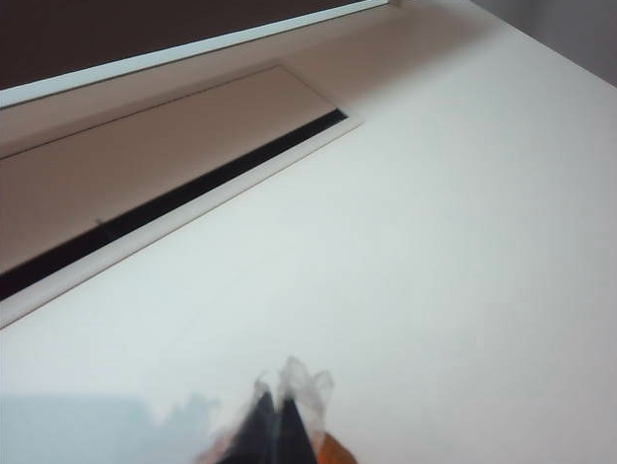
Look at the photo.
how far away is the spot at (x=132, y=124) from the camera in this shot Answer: 33.3 cm.
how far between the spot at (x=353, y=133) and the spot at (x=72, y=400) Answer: 30.5 cm.
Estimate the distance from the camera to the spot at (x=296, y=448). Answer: 7.9 cm.
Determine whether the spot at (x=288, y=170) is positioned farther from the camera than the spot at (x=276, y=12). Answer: No.
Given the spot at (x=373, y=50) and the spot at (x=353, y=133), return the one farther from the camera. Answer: The spot at (x=373, y=50).
